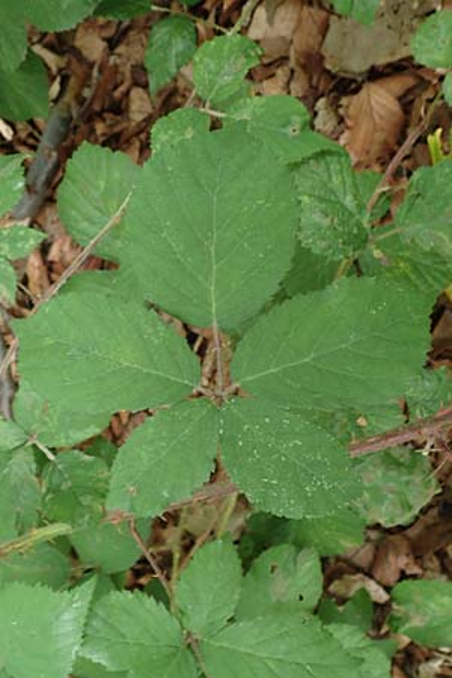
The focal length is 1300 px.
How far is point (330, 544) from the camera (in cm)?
77.1
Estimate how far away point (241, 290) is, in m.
0.532
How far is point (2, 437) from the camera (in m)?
0.701
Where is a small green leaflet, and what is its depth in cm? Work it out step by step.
Location: (211, 228)
Edges: (190, 323), (232, 130)
Size in the image = √((232 - 190)² + (323 - 130)²) = 198 px
Real size ≈ 8.0 cm
Distance = focal length · real size / size in the image = 1300 · 8.0 / 198 = 52.5 cm
